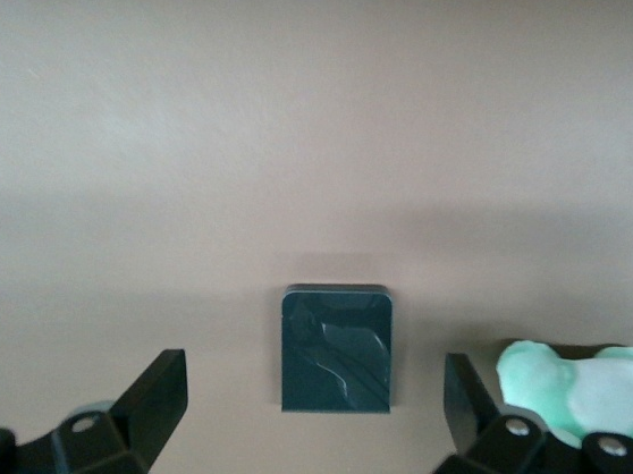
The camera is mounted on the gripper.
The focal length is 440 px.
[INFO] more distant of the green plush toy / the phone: the phone
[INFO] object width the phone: 72 mm
